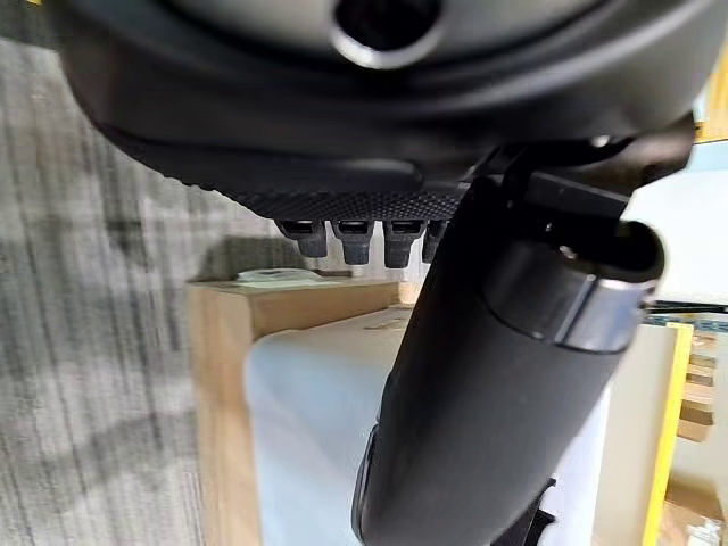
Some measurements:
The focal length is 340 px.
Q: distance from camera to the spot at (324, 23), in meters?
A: 0.04
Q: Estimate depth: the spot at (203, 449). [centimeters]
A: 49
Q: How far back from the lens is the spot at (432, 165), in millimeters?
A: 58
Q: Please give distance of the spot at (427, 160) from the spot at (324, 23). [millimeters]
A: 24
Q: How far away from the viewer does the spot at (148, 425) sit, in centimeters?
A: 44
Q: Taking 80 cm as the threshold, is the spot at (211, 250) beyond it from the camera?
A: Nope.
